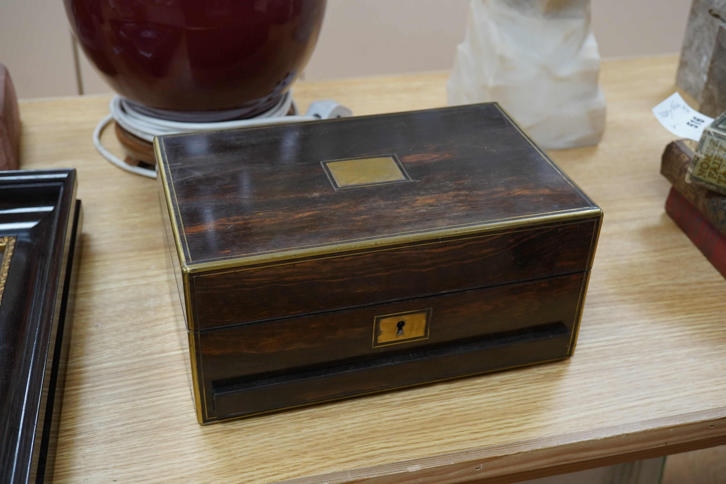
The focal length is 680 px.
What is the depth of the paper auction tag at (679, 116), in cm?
68.7
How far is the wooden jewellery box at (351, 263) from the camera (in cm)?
50.1
